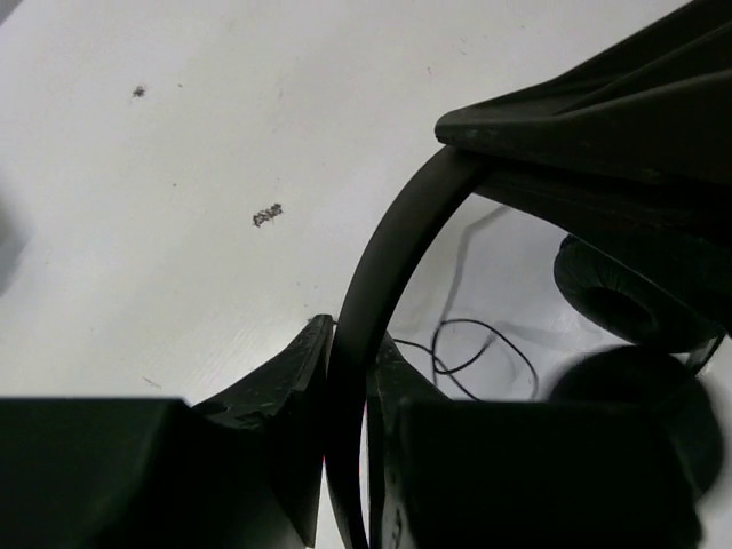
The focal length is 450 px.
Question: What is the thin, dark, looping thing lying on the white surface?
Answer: A cable

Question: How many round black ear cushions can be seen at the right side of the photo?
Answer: Two round black ear cushions can be seen.

Question: What's the range from the camera to the headband at [383, 245]? Answer in a sentence.
Answer: From the lens, the headband at [383, 245] is about 11 centimeters away.

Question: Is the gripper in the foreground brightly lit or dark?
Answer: The gripper is dark, showing up almost as a black silhouette against the pale surface.

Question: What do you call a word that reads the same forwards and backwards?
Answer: A palindrome

